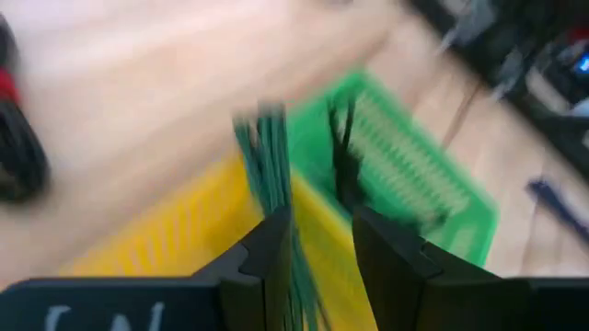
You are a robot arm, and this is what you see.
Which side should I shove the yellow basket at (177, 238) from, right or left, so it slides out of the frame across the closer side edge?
Right
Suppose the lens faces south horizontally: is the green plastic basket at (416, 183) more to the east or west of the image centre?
West
